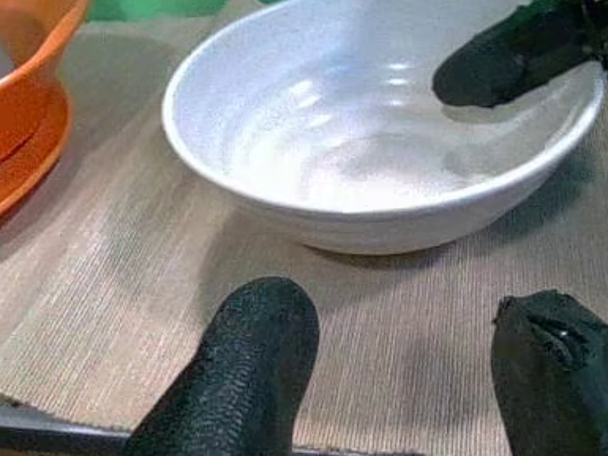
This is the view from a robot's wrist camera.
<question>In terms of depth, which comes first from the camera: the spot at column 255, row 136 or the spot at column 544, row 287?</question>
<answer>spot at column 544, row 287</answer>
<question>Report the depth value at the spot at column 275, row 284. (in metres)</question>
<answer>0.093</answer>
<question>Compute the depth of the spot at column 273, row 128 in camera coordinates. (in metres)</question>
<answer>0.293</answer>
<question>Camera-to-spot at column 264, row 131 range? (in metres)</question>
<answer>0.289</answer>
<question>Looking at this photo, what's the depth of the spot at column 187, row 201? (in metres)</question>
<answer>0.301</answer>
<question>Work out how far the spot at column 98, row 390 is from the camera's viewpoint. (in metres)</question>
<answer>0.228</answer>
